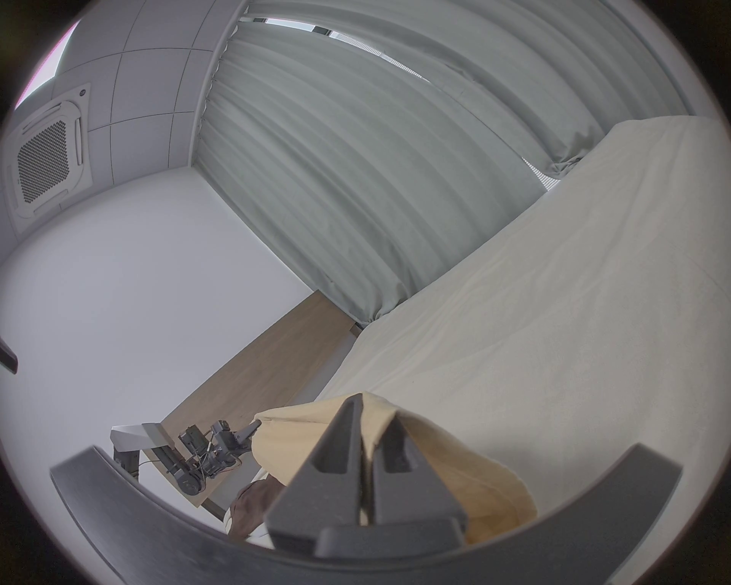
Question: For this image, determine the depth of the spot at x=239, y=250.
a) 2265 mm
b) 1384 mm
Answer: b)

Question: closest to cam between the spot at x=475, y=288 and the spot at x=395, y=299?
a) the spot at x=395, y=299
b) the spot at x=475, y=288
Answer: b)

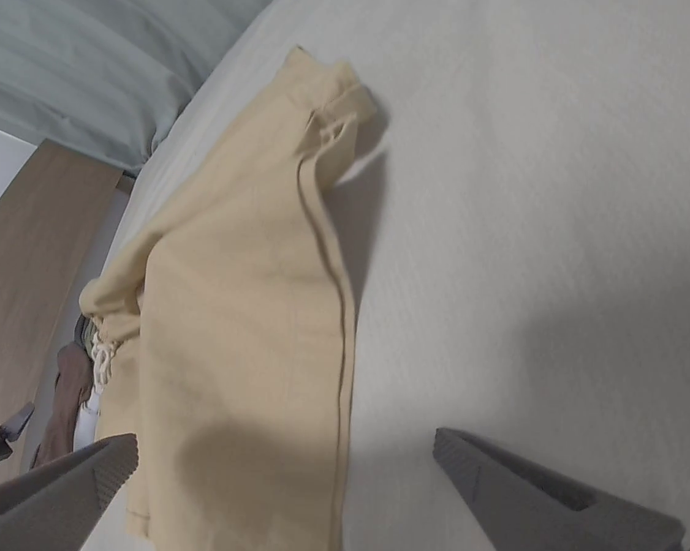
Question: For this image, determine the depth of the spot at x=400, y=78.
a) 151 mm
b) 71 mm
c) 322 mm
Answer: a)

